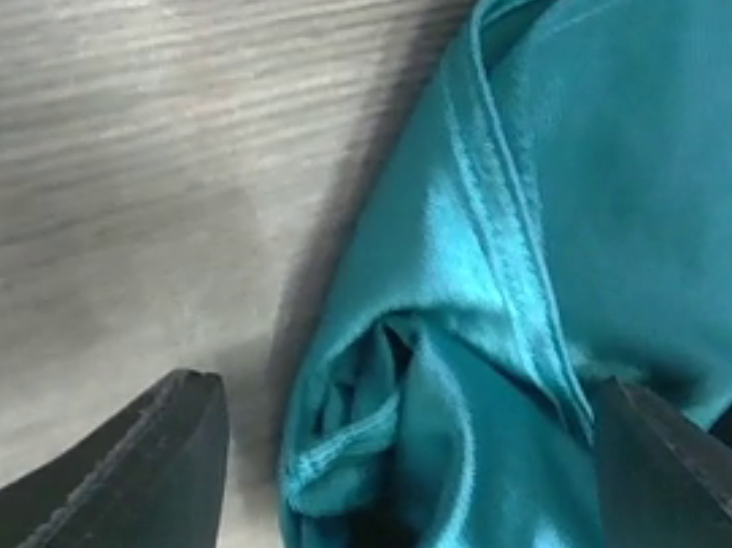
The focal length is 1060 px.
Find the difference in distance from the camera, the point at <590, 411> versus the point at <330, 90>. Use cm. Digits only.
5.5
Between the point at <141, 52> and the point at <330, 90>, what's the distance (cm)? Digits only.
3.3
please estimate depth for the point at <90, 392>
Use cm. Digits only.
16.6
